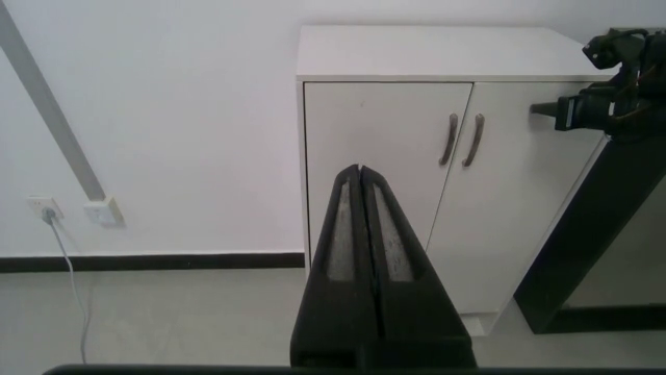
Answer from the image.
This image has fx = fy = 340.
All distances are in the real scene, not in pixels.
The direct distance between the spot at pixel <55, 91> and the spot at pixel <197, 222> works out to 465 mm.
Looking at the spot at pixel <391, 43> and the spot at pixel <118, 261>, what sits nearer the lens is the spot at pixel <391, 43>.
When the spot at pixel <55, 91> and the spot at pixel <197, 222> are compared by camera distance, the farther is the spot at pixel <197, 222>.
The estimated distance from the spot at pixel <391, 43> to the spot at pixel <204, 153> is 536 mm.
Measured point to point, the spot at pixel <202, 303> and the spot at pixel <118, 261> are 316 mm apart.
